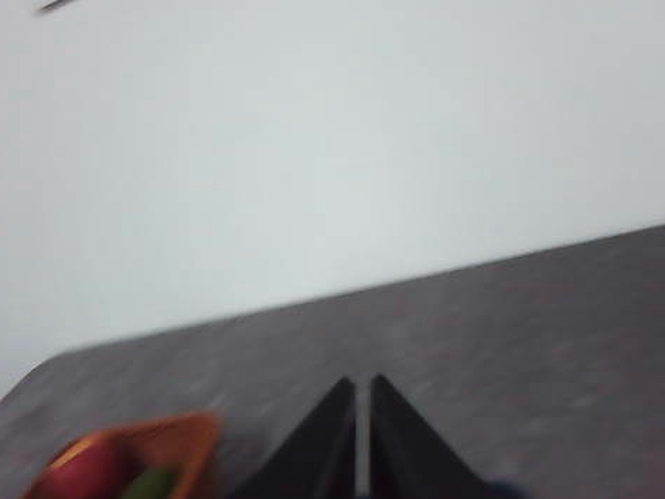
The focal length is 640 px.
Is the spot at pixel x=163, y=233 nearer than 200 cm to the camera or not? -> Yep
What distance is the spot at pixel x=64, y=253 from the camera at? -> 96.3 cm
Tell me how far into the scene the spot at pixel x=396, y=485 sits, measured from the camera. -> 8.7 cm
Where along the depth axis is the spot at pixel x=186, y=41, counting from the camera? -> 76.2 cm
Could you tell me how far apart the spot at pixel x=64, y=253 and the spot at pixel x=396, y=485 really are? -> 96.5 cm
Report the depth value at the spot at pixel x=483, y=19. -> 66.8 cm
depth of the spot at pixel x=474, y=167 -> 74.6 cm
